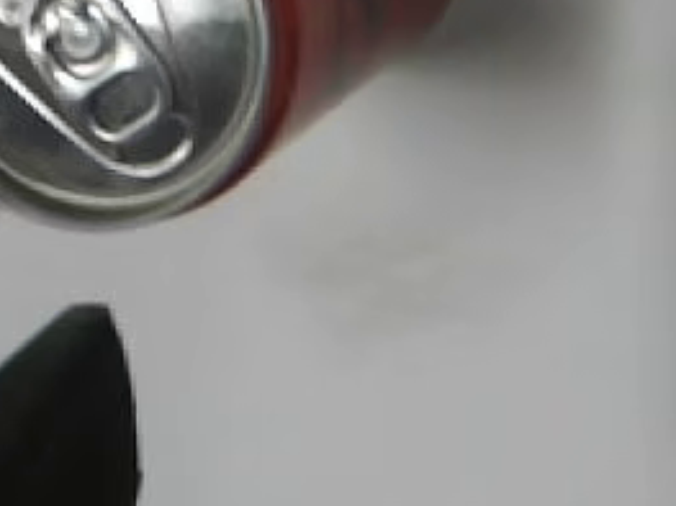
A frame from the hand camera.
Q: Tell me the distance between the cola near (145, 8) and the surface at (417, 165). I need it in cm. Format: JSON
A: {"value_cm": 15.1}
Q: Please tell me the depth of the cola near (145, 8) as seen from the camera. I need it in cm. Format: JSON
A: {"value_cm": 16.9}
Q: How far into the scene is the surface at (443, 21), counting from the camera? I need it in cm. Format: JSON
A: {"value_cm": 30.0}
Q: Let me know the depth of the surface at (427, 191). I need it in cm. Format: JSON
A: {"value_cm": 31.5}
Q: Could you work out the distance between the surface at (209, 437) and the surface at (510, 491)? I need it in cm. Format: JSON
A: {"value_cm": 8.3}
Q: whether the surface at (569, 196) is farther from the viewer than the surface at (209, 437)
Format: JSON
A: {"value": false}
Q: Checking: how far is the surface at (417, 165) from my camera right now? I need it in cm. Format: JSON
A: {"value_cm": 31.3}
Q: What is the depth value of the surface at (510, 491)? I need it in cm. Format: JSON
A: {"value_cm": 33.3}
